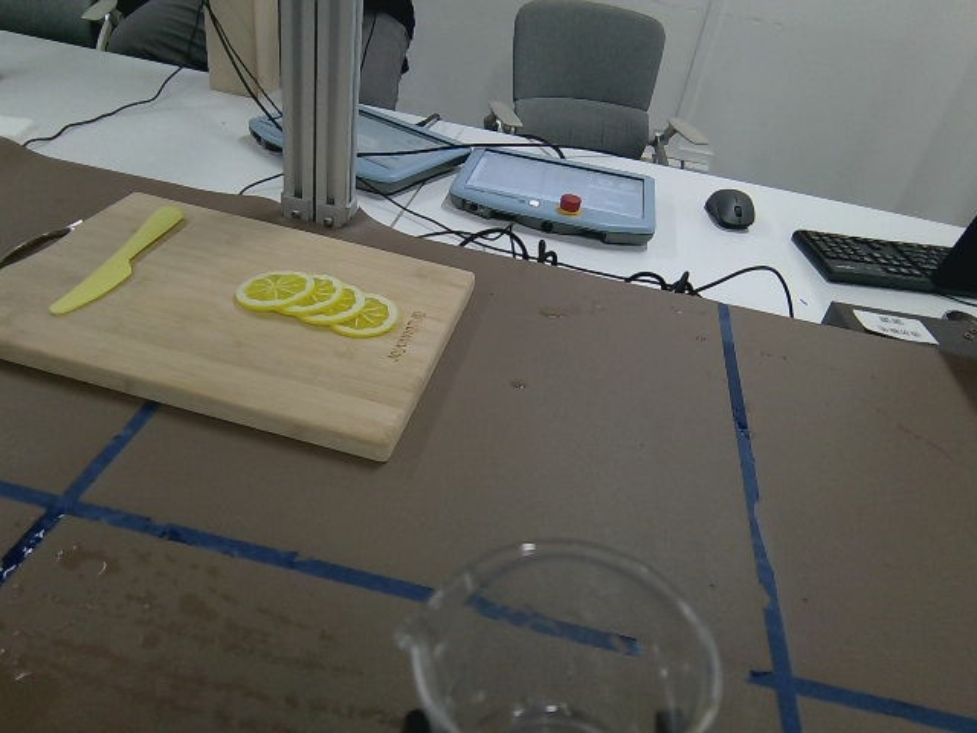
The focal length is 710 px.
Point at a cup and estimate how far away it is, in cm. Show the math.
Location: (554, 634)
Edge pixels: (397, 636), (710, 636)
Apparent size = 710 − 397 = 313 px
Real size ≈ 16.4 cm
Depth = focal length × real size ÷ apparent size = 710 × 16.4 ÷ 313 = 37.2 cm
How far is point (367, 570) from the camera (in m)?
0.381
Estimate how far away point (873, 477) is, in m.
0.508
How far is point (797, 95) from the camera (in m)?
2.318
